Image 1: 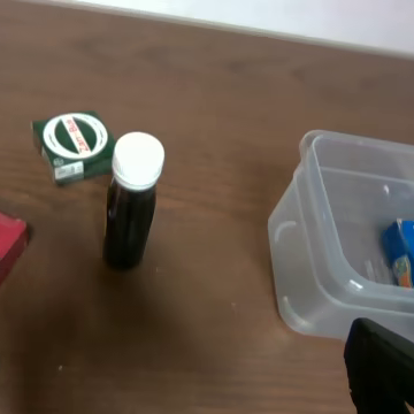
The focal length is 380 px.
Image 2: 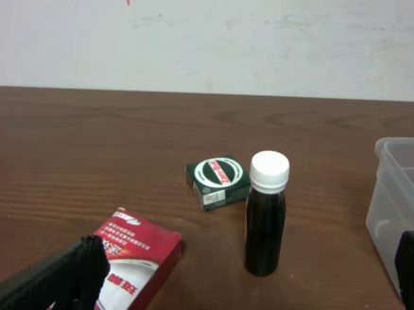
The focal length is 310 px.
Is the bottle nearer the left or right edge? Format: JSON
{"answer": "right"}

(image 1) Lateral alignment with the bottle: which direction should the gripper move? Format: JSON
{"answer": "left"}

